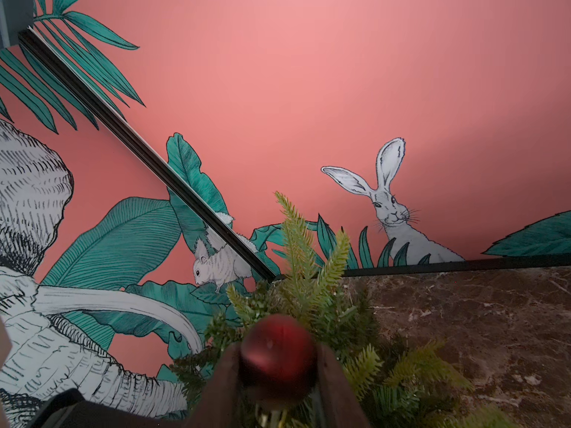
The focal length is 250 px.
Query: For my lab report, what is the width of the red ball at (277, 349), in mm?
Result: ~25 mm
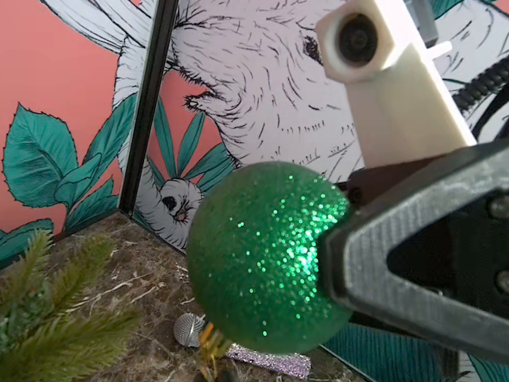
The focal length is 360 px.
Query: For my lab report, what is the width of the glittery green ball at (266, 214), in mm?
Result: ~36 mm
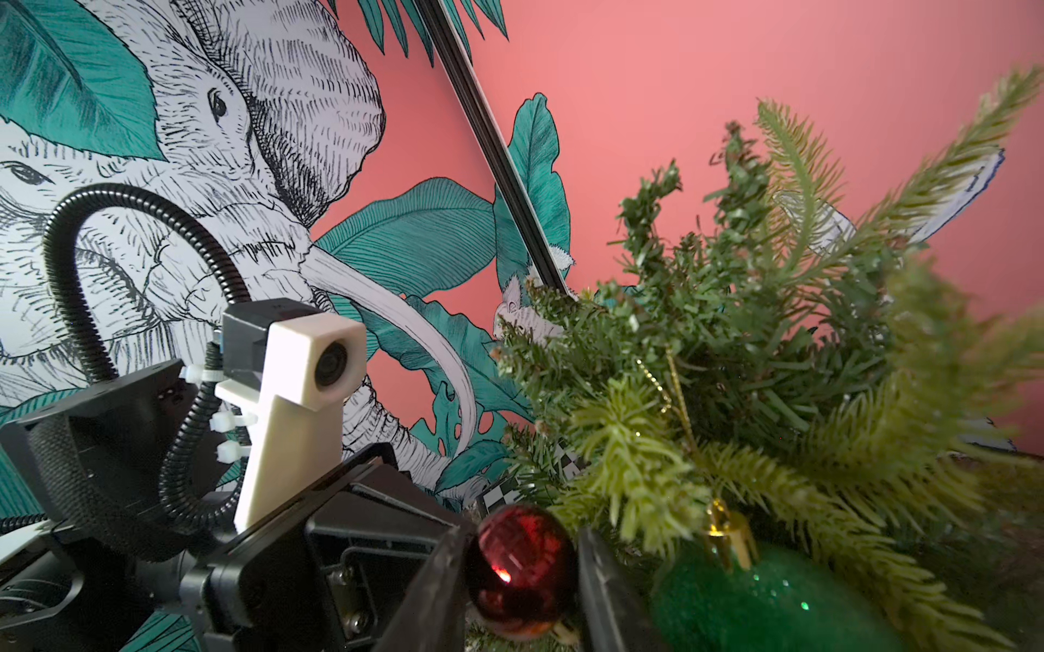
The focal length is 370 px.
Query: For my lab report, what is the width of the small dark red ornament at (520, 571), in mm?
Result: ~25 mm
